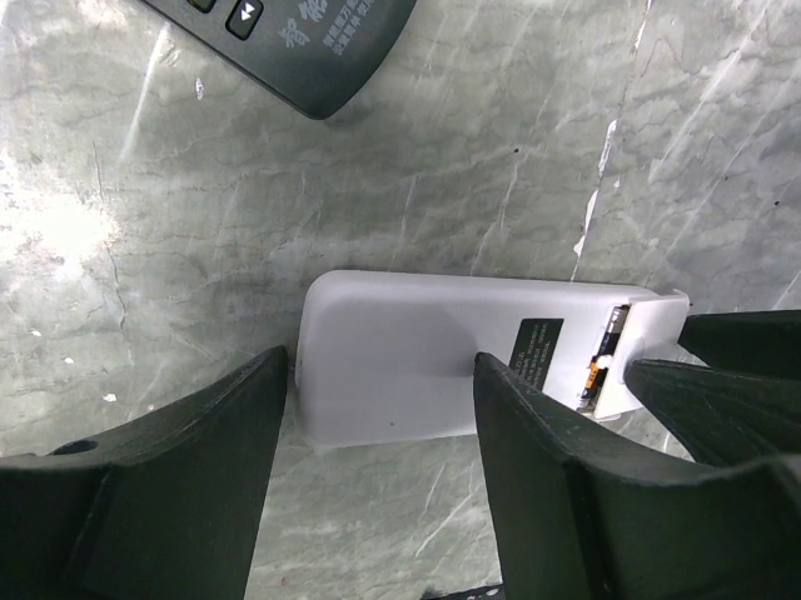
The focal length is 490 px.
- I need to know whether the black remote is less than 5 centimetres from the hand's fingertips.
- No.
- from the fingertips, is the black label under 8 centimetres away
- Yes.
